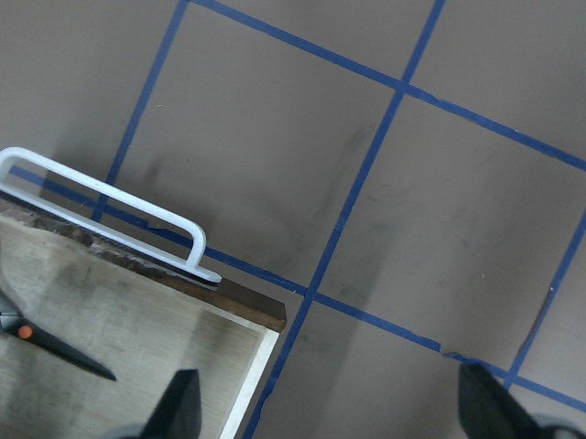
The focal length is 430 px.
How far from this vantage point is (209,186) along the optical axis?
1.468ft

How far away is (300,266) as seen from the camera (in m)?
0.45

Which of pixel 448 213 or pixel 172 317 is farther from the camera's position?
pixel 448 213

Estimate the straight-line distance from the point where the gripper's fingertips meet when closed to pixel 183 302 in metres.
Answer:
0.21

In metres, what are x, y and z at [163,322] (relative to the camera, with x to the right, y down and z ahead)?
(-0.106, 0.082, 0.346)

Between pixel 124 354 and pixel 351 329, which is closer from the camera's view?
pixel 124 354

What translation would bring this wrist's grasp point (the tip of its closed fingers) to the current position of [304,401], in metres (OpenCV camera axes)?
(-0.001, 0.140, 0.304)

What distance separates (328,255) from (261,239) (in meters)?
0.07

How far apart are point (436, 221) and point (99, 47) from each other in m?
0.40

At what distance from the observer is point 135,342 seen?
1.130 ft

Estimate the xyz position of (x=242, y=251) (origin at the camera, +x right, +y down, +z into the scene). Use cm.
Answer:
(-5.5, 3.2, 45.2)

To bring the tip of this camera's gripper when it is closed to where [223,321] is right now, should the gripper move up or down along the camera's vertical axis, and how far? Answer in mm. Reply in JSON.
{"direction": "down", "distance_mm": 24}

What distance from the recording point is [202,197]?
0.45 metres

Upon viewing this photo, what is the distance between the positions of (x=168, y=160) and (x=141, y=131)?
1.61 inches

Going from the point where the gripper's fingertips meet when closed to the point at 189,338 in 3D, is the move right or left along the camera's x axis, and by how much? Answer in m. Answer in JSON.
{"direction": "left", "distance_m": 0.098}

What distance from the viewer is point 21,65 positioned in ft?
1.45

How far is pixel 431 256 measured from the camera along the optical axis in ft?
1.48

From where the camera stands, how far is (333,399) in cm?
46.4

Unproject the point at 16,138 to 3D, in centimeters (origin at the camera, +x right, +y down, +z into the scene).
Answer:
(-29.3, -8.7, 44.7)

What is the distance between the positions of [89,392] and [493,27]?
1.664ft

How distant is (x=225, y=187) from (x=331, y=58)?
17.3 centimetres

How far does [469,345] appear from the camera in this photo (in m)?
0.46

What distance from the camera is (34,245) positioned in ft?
1.13

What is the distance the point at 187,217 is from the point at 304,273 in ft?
0.45

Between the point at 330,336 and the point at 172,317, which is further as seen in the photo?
the point at 330,336
